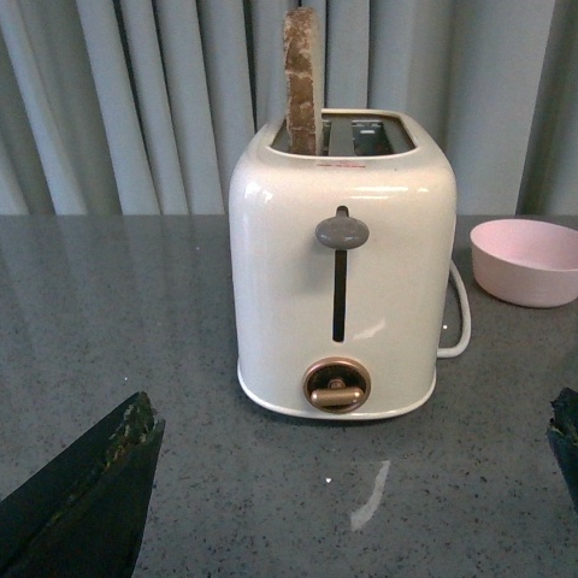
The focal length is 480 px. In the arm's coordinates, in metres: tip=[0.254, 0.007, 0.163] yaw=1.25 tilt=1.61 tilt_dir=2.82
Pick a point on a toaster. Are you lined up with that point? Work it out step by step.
Toaster: at (341, 276)
Where the gripper would land, going straight down: below the image
Error right in the image ~ 0.012 m
Error up in the image ~ 0.133 m
Image right, in the arm's axes = (cos(yaw), sin(yaw)) = (cos(1.25), sin(1.25)) = (0.315, 0.949)
Image up, in the arm's axes = (-sin(yaw), cos(yaw)) = (-0.949, 0.315)
Move = error right * image right + error up * image up = 0.012 * (0.315, 0.949) + 0.133 * (-0.949, 0.315) = (-0.122, 0.053) m
Goal = tip + move = (0.254, 0.007) + (-0.122, 0.053) = (0.132, 0.060) m
Distance to move = sqrt((-0.122)**2 + 0.053**2) = 0.133 m
Lined up (within 0.02 m)? 0.133 >= 0.02, so no
